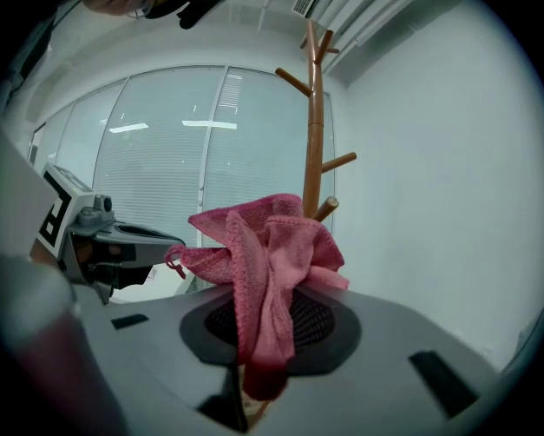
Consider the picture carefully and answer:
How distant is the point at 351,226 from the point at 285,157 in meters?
0.78

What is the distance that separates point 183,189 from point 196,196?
95 mm

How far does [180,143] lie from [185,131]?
0.09m

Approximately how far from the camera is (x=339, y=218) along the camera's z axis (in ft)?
3.71

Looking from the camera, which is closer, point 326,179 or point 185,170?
point 185,170

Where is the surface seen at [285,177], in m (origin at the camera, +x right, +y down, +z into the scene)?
(0.091, -0.283, 0.890)

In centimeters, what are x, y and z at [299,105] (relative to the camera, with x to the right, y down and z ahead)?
(22.6, -91.5, 85.5)

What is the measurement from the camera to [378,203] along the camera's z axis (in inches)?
30.88

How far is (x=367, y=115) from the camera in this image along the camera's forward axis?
761mm

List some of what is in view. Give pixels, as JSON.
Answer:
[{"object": "pole", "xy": [316, 124]}, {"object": "cloth", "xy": [264, 254]}]

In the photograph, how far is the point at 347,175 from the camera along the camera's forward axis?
1.03 meters

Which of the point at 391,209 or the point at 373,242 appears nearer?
the point at 391,209

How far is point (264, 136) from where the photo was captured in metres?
0.81

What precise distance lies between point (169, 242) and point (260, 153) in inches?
32.62

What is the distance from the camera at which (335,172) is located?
103.4 centimetres

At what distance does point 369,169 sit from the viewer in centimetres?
84.1

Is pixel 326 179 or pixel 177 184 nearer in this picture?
pixel 177 184

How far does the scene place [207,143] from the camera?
716 mm
